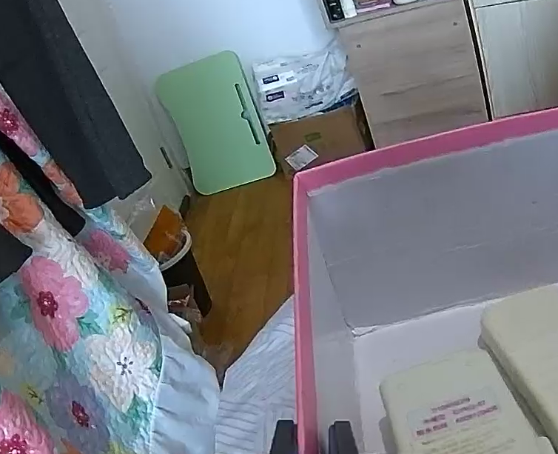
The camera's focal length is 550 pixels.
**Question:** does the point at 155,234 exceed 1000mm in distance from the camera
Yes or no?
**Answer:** Yes

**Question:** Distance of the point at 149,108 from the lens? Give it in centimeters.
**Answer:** About 232.7cm from the camera.

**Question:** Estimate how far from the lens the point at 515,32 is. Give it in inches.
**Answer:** Looks like 68.0in.

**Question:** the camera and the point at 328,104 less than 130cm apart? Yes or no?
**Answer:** No

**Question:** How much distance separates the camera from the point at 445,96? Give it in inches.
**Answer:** 74.7in from the camera.

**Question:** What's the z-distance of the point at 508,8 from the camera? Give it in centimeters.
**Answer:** 168.8cm, roughly.

